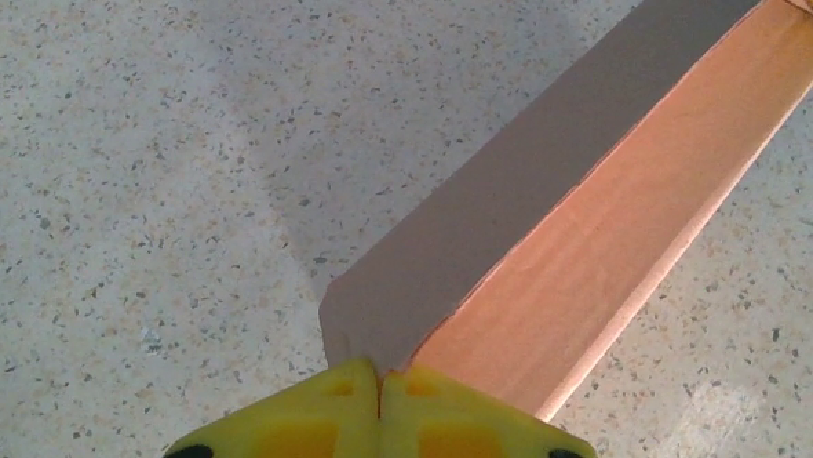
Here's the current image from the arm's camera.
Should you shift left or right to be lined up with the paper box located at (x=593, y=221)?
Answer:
Right
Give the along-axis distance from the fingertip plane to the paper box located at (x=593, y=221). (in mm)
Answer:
Roughly 49 millimeters
